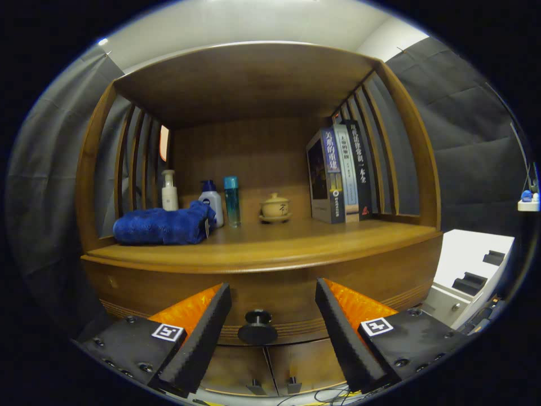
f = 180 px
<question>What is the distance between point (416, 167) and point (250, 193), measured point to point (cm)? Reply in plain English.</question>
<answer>Point (416, 167) and point (250, 193) are 43.0 cm apart.</answer>
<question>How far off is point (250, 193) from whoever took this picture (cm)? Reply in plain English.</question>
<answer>Point (250, 193) sits 52.8 cm from the camera.</answer>
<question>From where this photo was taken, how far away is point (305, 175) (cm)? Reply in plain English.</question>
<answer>In camera coordinates, point (305, 175) has a depth of 53.0 cm.</answer>
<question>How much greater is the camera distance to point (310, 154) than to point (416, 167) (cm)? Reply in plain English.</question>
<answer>Compared with point (416, 167), point (310, 154) is farther from the lens by 25.5 cm.</answer>
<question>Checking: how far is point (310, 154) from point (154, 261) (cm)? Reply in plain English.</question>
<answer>A string stretched from point (310, 154) to point (154, 261) would measure 44.9 cm.</answer>
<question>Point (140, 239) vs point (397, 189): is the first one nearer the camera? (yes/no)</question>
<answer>yes</answer>
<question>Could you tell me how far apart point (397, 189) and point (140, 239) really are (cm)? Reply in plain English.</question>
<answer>A string stretched from point (397, 189) to point (140, 239) would measure 46.5 cm.</answer>
